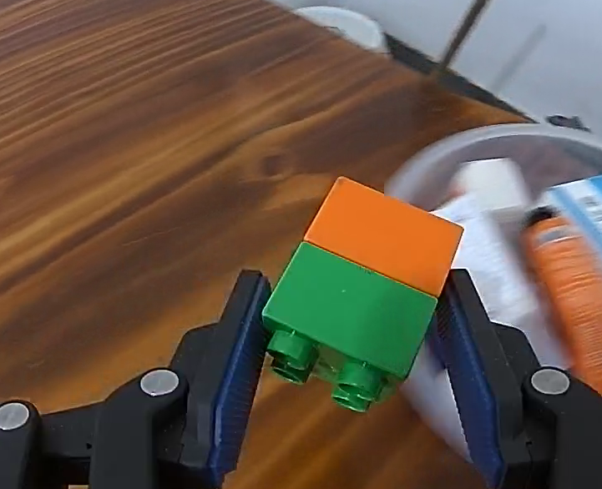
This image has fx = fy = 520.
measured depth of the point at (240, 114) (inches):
13.2
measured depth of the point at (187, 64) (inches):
14.7
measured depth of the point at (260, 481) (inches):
7.4
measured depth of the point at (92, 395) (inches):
8.1
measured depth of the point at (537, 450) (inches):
2.7
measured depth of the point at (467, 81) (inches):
50.9
